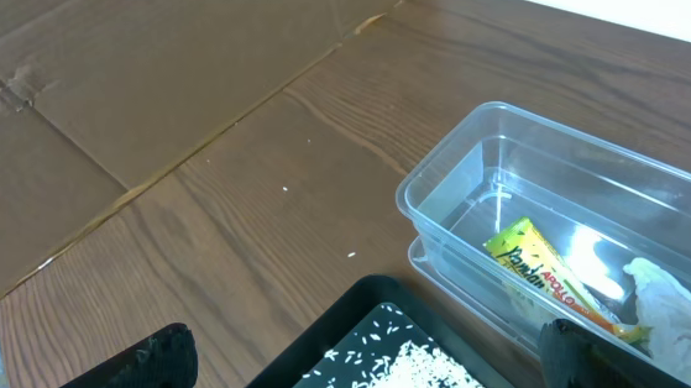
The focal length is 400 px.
How far is pixel (89,59) from where the picture was taken? 459 mm
For this image, is pixel (118,362) less than 34 mm away from the camera? Write 1 for yes and 0 for no. 0
How far back from the lens is pixel (459,92)? 510 mm
How far back from the lens is pixel (602,151)? 294 mm
Is pixel (612,298) in excess of 100 mm from the lens? Write 1 for yes and 0 for no. 1
